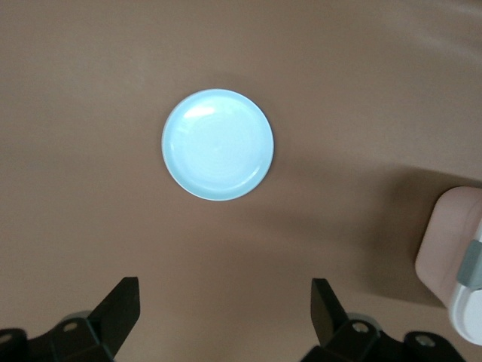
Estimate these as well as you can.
Q1. Determine the displacement, expressed in the gripper frame, that brings the fingertips to the blue plate at [217, 144].
A1. left 3.5cm; up 10.0cm; forward 34.6cm

